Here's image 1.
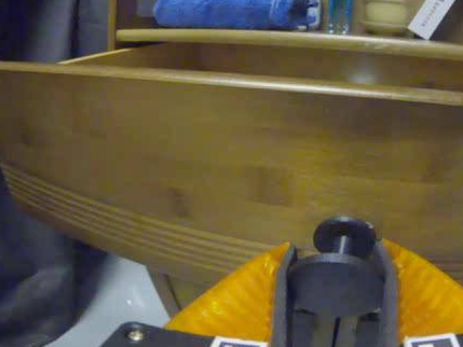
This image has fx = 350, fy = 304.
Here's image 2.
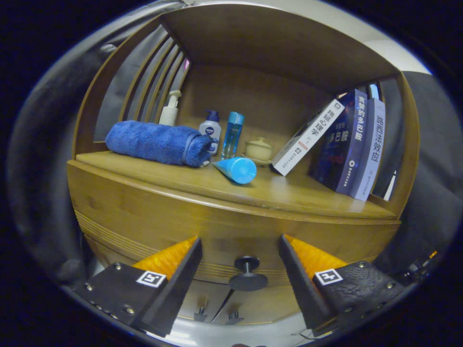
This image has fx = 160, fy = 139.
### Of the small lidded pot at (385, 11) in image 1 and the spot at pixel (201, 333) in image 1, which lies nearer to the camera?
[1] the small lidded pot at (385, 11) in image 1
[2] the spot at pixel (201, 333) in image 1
2

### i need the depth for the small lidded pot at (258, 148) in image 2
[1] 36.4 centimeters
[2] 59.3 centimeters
1

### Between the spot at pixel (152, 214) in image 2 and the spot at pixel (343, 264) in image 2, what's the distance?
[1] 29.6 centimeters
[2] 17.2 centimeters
2

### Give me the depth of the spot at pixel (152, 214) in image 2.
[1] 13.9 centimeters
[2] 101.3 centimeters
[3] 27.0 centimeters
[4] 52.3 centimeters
1

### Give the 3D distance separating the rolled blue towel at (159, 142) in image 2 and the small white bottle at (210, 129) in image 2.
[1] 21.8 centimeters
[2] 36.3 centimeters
1

